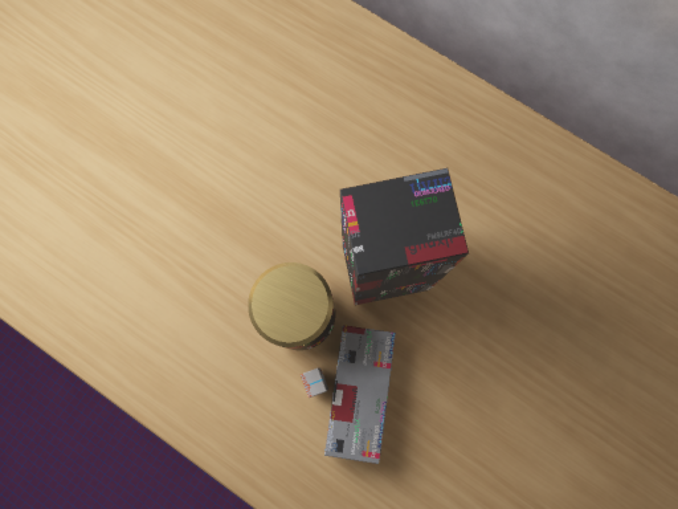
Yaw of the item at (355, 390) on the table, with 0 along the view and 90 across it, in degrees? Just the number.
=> 13
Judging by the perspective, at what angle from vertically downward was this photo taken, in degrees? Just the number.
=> 11
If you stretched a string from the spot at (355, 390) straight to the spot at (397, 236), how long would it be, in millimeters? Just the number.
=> 206
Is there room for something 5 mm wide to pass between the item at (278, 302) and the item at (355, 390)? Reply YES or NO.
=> YES
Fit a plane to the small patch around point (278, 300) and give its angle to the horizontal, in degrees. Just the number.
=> 0
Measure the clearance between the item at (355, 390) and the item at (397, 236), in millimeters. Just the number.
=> 24
